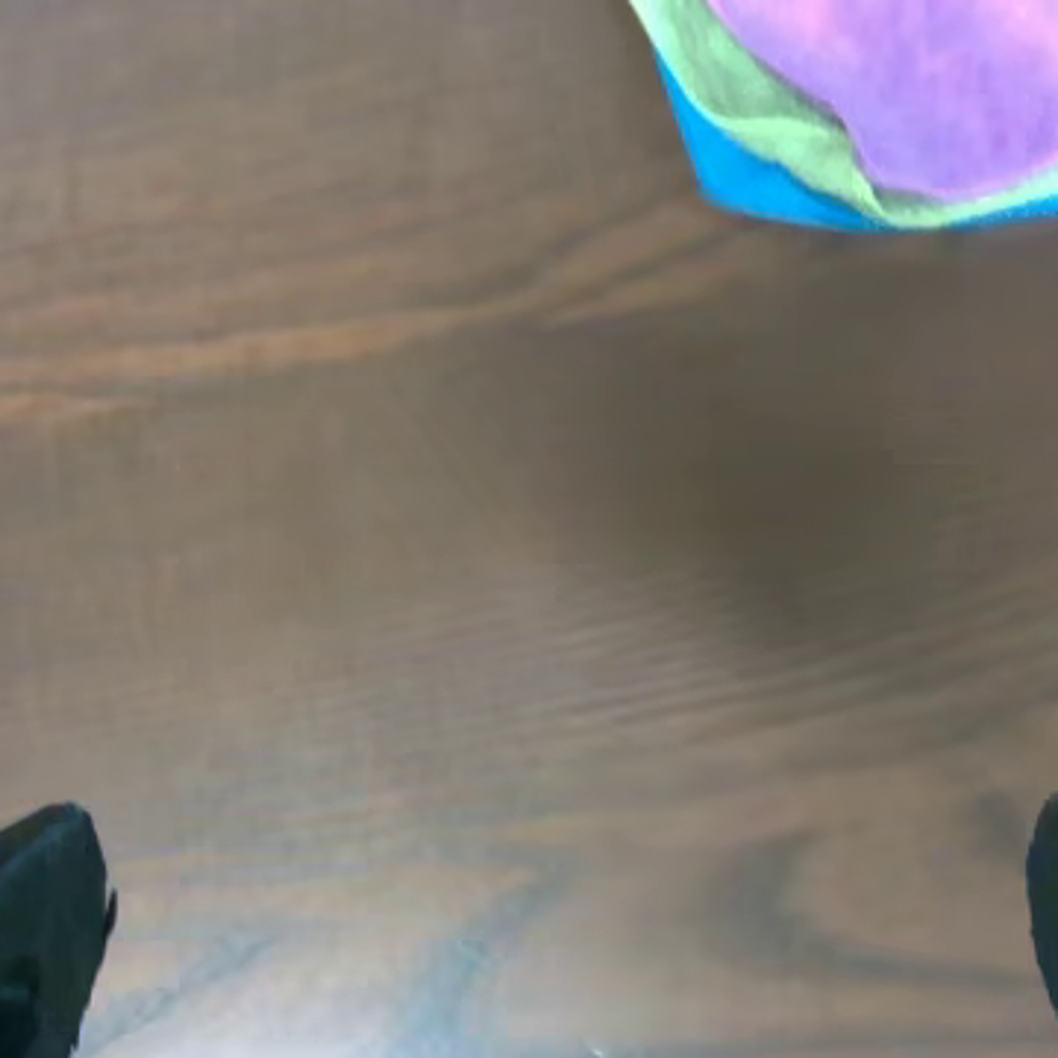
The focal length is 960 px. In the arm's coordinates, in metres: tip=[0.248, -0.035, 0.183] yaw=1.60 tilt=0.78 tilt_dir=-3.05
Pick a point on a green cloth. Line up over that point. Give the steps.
Green cloth: pixel (762, 113)
Spot straight below the gripper: (591, 870)
Offset right in the picture ≈ 0.061 m
Offset up in the picture ≈ 0.242 m
Picture right, in the arm's axes = (cos(yaw), sin(yaw)) = (cos(1.60), sin(1.60)) = (-0.029, 1.000)
Picture up, in the arm's axes = (-sin(yaw), cos(yaw)) = (-1.000, -0.029)
Move = offset right × picture right + offset up × picture up = 0.061 × (-0.029, 1.000) + 0.242 × (-1.000, -0.029) = (-0.244, 0.054) m
Target = tip + move = (0.248, -0.035) + (-0.244, 0.054) = (0.004, 0.019) m
Length of the move = √((-0.244)² + 0.054²) = 0.250 m
Lined up already (within 0.02 m)? 0.250 ≥ 0.02, so no
